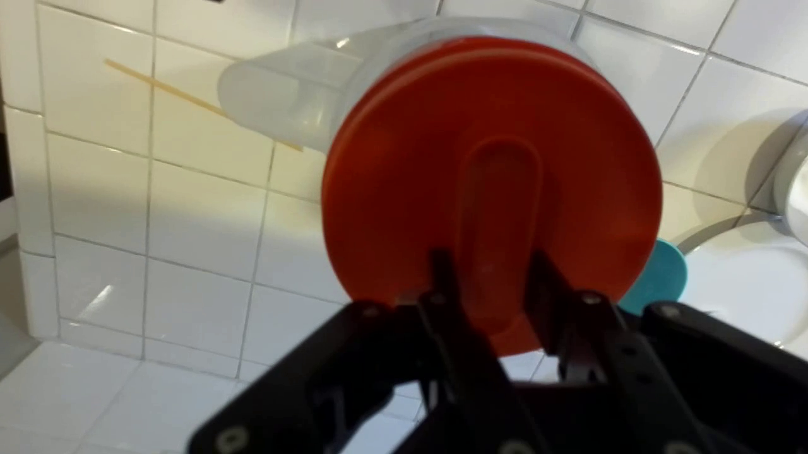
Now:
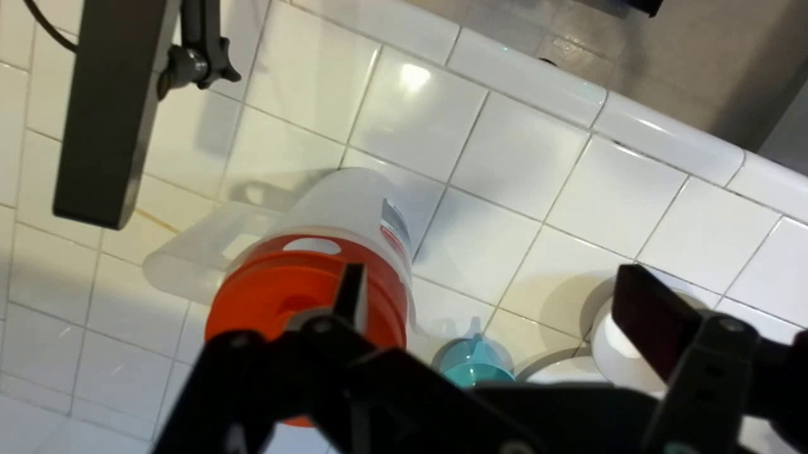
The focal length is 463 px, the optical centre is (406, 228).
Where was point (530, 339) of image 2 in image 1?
[681, 212]
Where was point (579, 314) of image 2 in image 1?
[745, 173]
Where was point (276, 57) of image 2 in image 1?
out of view
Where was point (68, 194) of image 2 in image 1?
out of view
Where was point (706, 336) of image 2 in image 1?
on the gripper
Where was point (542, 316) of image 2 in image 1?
[697, 181]
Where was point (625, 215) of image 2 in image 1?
out of view
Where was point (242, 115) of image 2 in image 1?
out of view
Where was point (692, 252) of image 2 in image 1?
out of view
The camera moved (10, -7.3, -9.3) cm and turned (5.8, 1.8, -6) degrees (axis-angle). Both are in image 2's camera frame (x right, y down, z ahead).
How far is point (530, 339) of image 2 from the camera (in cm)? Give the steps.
Match in image 1: (681, 212)
Lens distortion: small
Without the rotation = (681, 212) rotated by (-5.8, -1.8, 6) degrees = (661, 286)
Parallax in x = 661 − 530 = 131 px
Pixels from centre = 661 − 406 = 255 px
Depth = (focal length × move right − pixels from centre × move ahead) / parallax = (463 × 10 − 255 × (-9.3)) / 131 = (4630 − (-2371.5)) / 131 = 7001.5 / 131 = 53.4 cm
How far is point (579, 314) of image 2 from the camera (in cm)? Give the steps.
Match in image 1: (745, 173)
Lens distortion: small
Without the rotation = (745, 173) rotated by (-5.8, -1.8, 6) degrees = (724, 255)
Parallax in x = 724 − 579 = 145 px
Pixels from centre = 724 − 406 = 318 px
Depth = (focal length × move right − pixels from centre × move ahead) / parallax = (463 × 10 − 318 × (-9.3)) / 145 = (4630 − (-2957.4)) / 145 = 7587.4 / 145 = 52.3 cm
